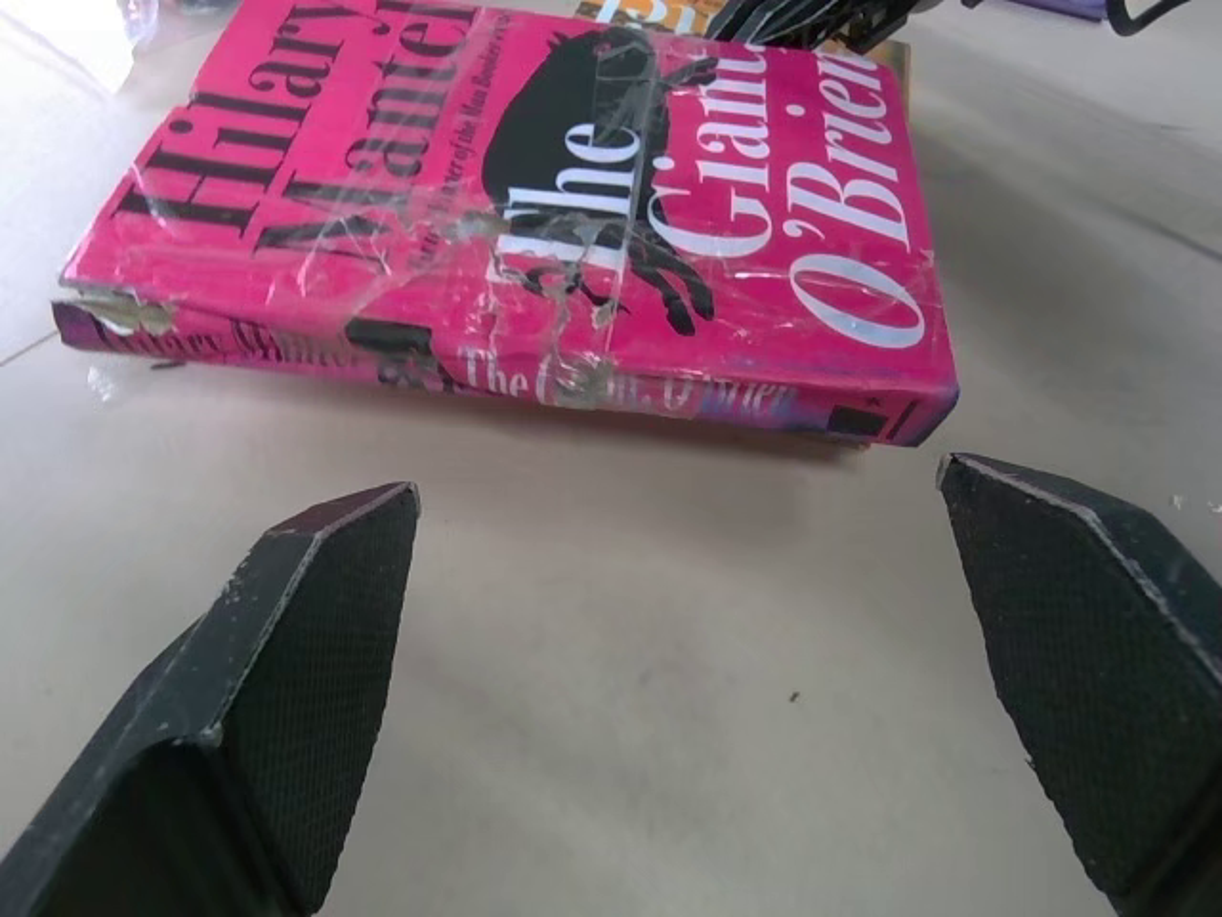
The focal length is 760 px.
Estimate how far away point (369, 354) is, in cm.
17.3
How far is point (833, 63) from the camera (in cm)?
25.4
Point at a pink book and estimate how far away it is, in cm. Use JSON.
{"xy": [430, 195], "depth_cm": 19.1}
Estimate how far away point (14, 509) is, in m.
0.18
